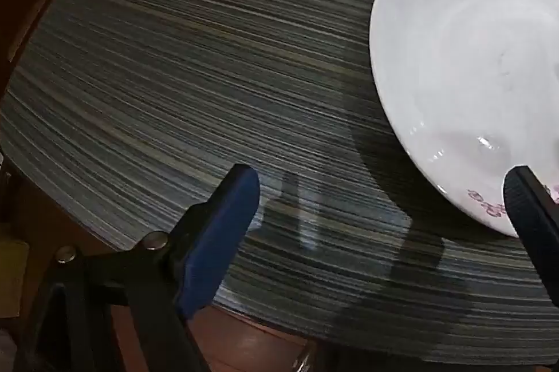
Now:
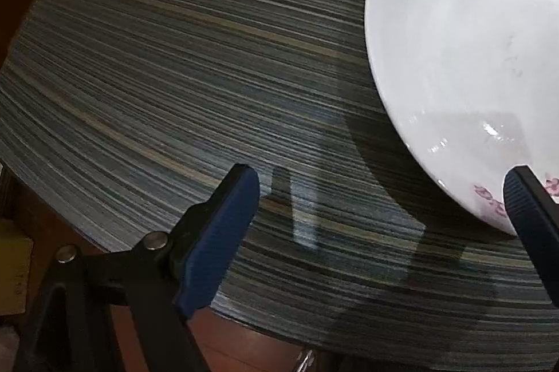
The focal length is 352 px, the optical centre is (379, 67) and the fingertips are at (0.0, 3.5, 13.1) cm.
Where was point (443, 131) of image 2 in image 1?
[440, 140]
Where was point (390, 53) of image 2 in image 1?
[393, 68]
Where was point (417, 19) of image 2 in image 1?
[415, 38]
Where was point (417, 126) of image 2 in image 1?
[417, 136]
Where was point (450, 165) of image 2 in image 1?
[447, 171]
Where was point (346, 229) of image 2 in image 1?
[349, 229]
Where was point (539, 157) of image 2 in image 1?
[528, 164]
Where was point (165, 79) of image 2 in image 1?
[176, 88]
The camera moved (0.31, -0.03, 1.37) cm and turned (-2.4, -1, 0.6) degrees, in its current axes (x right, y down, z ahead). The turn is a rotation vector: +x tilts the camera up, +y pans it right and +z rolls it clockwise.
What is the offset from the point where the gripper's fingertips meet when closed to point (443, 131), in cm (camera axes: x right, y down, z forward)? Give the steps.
Same point in image 1: (440, 140)
Lens distortion: small
With the camera's turn undone = (440, 140) rotated by (2.4, 1, -0.6) degrees = (447, 124)
Parallax in y = 124 − 131 = -7 px, too small to triangulate
Depth ≈ 14.1 cm
Right of the camera = (x − centre x) × depth ÷ focal length = (443 − 379) × 14.1 ÷ 352 = 2.6 cm
Down from the camera = (y − centre y) × depth ÷ focal length = (131 − 67) × 14.1 ÷ 352 = 2.6 cm
From the fingertips = (right, down, depth) − fingertips = (2.6, 2.6, 14.1) − (0.0, 3.5, 13.1) = (2.6, -0.9, 1.0) cm
If I closed now, would that point be between the fingertips? maybe
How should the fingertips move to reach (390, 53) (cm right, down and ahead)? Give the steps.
Same point in image 1: (393, 68)
Lens distortion: small
With the camera's turn undone = (393, 68) rotated by (2.4, 1, -0.6) degrees = (399, 53)
Parallax in x = 399 − 390 = 9 px, too small to triangulate
Depth ≈ 13.6 cm
Right of the camera = (x − centre x) × depth ÷ focal length = (390 − 379) × 13.6 ÷ 352 = 0.4 cm
Down from the camera = (y − centre y) × depth ÷ focal length = (53 − 67) × 13.6 ÷ 352 = -0.5 cm
From the fingertips = (right, down, depth) − fingertips = (0.4, -0.5, 13.6) − (0.0, 3.5, 13.1) = (0.4, -4.0, 0.5) cm
If I closed now, would that point be between the fingertips? no
